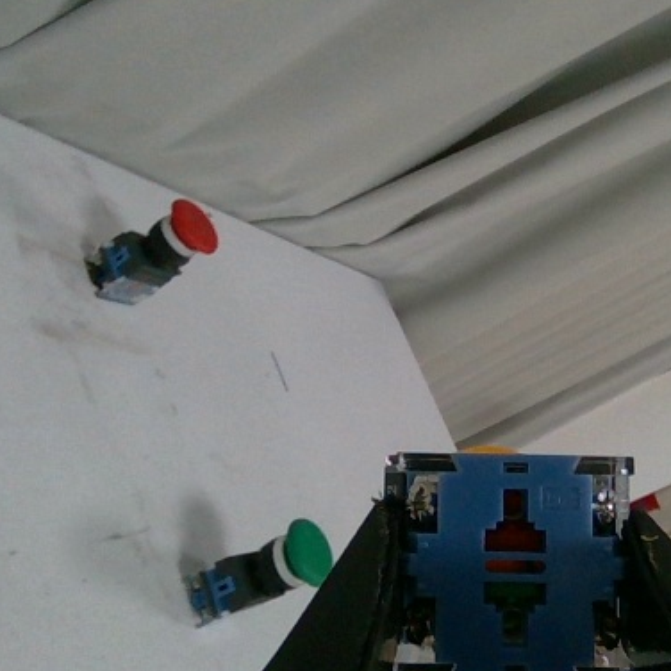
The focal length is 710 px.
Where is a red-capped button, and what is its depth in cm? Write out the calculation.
Pixel: (191, 222)
Edge pixels: (173, 206), (215, 248)
Apparent size = √((215 - 173)² + (248 - 206)²) = 59 px
Real size ≈ 3.7 cm
Depth = focal length × real size / apparent size = 710 × 3.7 / 59 = 44.5 cm
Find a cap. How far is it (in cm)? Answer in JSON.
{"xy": [306, 543], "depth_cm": 38.7}
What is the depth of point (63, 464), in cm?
35.9
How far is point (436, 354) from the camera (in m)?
1.11
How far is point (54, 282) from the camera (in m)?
0.42
